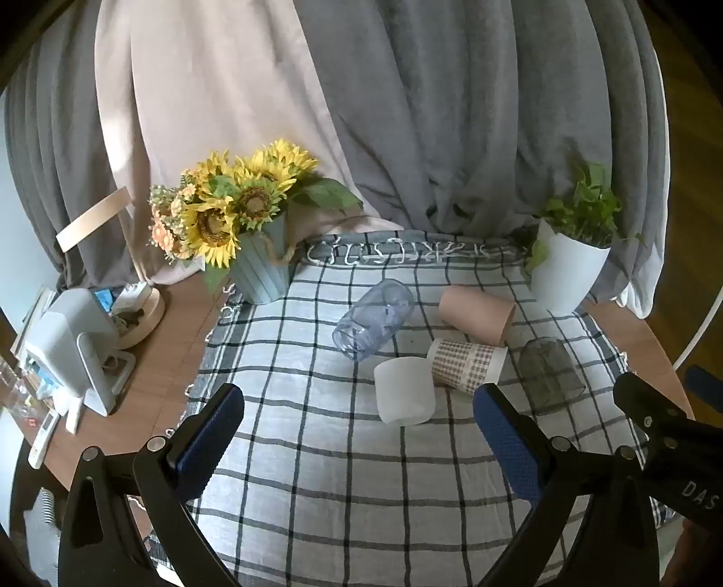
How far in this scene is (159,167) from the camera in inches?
15.51

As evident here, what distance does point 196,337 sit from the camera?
0.441 m

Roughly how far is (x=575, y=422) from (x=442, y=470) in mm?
197

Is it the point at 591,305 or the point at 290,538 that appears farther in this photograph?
the point at 591,305

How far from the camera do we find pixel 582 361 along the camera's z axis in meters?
0.325

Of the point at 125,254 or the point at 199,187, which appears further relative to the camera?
the point at 125,254

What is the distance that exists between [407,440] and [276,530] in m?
0.180

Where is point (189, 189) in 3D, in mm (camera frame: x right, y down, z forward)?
(-226, -158, 300)

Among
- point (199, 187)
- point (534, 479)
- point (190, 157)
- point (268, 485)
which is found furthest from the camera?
point (190, 157)

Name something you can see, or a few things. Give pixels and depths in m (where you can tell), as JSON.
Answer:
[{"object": "smoky grey cup", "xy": [549, 375], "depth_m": 0.320}, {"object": "white cup", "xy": [405, 391], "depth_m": 0.274}, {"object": "clear bluish cup", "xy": [375, 325]}, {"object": "checked paper cup", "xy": [468, 368], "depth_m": 0.292}, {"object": "checked cloth", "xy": [326, 452], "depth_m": 0.283}, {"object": "pink cup", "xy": [477, 321], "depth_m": 0.355}]

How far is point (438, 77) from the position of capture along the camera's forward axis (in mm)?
315

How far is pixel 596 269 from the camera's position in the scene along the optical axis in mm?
324

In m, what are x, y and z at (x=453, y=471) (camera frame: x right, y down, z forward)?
(0.104, 0.179, 0.251)

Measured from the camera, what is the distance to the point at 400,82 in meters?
0.319

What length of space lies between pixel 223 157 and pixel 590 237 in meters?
0.607

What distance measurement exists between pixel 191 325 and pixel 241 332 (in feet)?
0.423

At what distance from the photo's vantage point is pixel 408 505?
22.9 centimetres

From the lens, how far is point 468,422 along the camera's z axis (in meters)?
0.293
